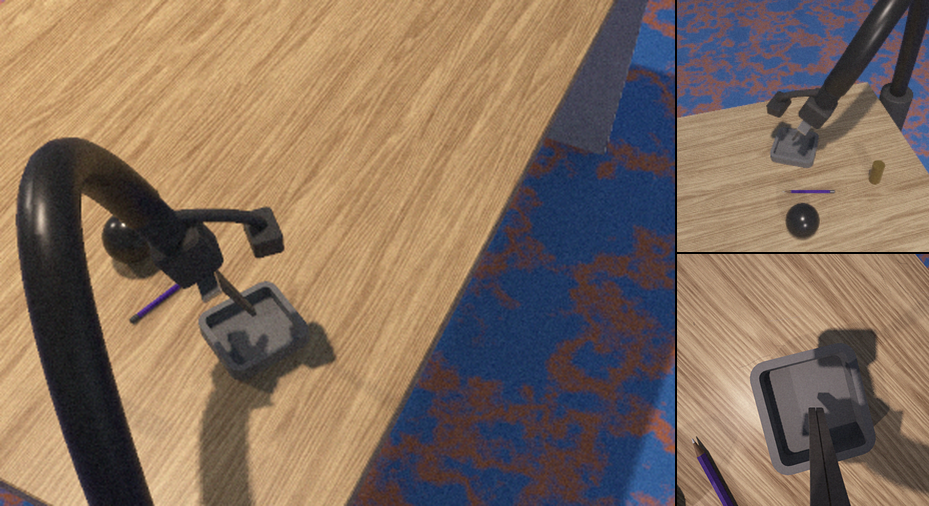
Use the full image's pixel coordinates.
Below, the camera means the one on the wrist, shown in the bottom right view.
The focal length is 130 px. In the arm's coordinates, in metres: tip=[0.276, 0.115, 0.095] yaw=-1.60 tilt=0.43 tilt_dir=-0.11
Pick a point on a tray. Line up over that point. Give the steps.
Tray: pixel (807, 390)
Where the gripper would land: (810, 401)
Error right in the picture ≈ -0.004 m
Error up in the picture ≈ 0.011 m
Picture right, in the arm's axes = (cos(yaw), sin(yaw)) = (cos(-1.60), sin(-1.60)) = (-0.029, -1.000)
Picture up, in the arm's axes = (-sin(yaw), cos(yaw)) = (1.000, -0.029)
Move = error right * picture right + error up * picture up = -0.004 * (-0.029, -1.000) + 0.011 * (1.000, -0.029) = (0.011, 0.004) m
Goal = tip + move = (0.276, 0.115) + (0.011, 0.004) = (0.287, 0.119) m
Distance to move = sqrt(0.011^2 + 0.004^2) = 0.012 m
Lined up before the move (within 0.02 m)? 0.012 < 0.02, so yes
